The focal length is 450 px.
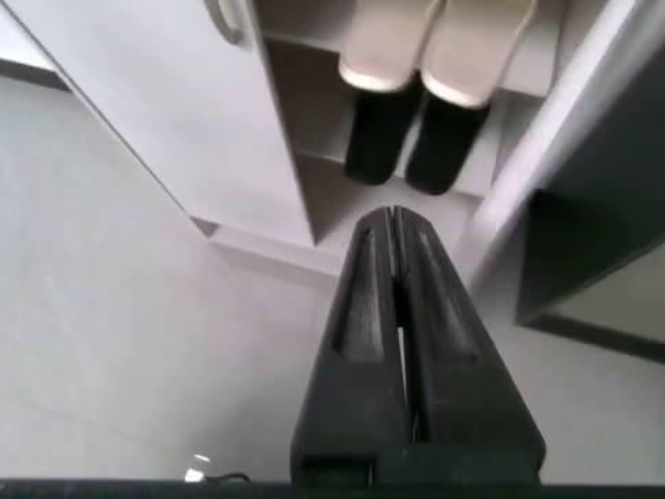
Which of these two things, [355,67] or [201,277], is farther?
[201,277]

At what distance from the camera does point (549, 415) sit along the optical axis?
37.39 inches

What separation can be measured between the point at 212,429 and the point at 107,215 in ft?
1.903

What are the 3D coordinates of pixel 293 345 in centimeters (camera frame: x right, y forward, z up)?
(-8.8, 101.9, -21.4)

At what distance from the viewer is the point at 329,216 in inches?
37.14

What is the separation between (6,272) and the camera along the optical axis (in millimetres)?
1136

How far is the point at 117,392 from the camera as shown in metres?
1.042

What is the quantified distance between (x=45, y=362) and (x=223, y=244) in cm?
48.5

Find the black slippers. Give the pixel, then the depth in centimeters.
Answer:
(441, 144), 69.7 centimeters

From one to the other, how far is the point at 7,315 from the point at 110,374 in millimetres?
300

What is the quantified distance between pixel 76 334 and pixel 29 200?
0.382 m

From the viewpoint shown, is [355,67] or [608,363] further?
[608,363]

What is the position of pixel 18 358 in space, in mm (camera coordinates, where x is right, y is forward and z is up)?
(-723, 1084, -251)

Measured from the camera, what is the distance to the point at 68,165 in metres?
1.205

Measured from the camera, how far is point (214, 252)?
3.561 ft

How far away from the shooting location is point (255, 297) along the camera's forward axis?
1053 millimetres

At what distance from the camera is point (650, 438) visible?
929 millimetres
